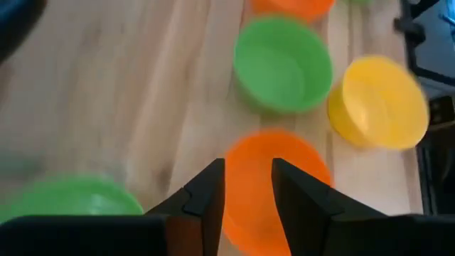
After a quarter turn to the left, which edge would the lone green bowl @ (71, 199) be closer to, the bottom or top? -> bottom
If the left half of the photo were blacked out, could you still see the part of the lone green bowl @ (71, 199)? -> no
